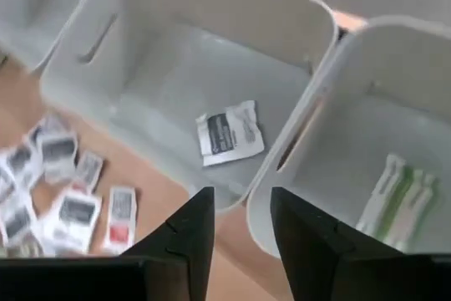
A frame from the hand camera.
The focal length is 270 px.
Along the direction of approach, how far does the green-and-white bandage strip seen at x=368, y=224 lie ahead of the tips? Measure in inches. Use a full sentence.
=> Along the gripper's pointing direction, the green-and-white bandage strip seen at x=368, y=224 lies ahead of the fingertips by 2.6 inches.
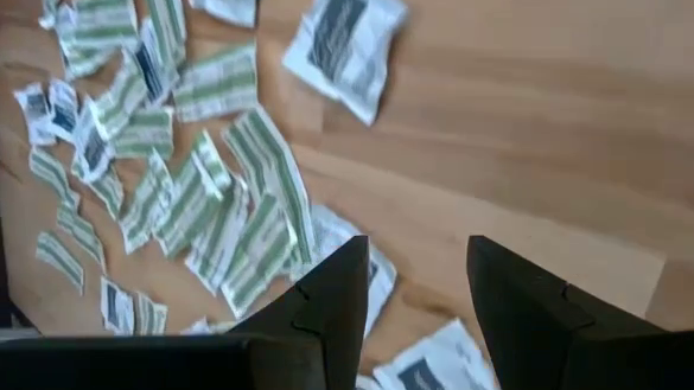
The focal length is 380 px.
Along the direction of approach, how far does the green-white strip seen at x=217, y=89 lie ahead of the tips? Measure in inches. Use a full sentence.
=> Along the gripper's pointing direction, the green-white strip seen at x=217, y=89 lies ahead of the fingertips by 4.9 inches.
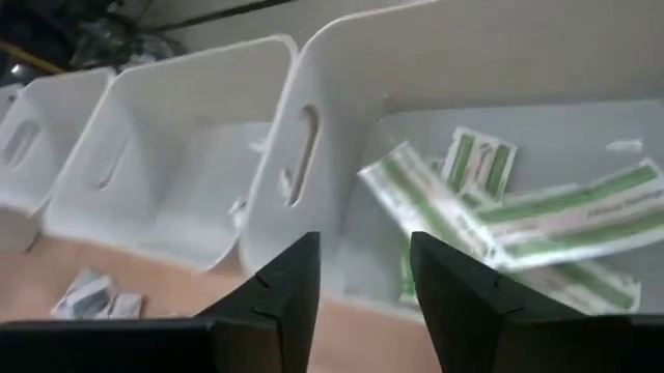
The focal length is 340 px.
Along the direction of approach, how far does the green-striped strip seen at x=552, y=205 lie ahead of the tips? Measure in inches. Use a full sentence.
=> Along the gripper's pointing direction, the green-striped strip seen at x=552, y=205 lies ahead of the fingertips by 2.2 inches.
